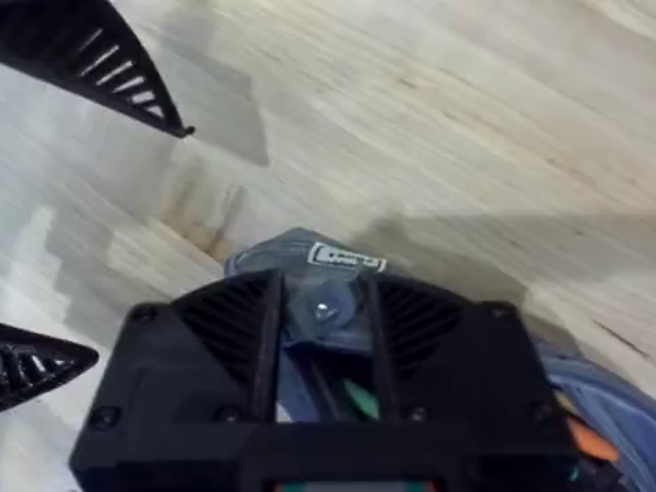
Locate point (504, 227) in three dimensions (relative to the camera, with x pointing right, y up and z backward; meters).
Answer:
(0.094, 0.010, -0.269)

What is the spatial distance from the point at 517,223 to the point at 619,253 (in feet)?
0.17

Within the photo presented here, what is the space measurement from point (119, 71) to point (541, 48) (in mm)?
214

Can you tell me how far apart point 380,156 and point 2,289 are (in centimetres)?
25.5

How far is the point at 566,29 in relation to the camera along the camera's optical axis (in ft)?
0.87

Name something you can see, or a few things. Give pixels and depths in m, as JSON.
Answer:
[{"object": "green pen", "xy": [356, 398], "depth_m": 0.205}]

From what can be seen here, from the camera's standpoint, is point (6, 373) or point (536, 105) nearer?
point (6, 373)

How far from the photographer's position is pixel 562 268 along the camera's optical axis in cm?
26.3

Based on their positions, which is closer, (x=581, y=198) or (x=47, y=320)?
(x=581, y=198)

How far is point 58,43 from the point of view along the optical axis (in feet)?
0.55

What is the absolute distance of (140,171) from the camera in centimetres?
30.5

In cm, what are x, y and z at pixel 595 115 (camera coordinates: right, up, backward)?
(13.9, 6.8, -26.3)

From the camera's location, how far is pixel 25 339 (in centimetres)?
18.2

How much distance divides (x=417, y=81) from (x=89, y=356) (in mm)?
214

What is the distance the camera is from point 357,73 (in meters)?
0.28

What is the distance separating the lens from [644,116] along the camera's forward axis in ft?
0.85

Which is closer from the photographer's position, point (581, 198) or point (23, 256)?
point (581, 198)

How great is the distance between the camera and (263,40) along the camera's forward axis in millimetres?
294
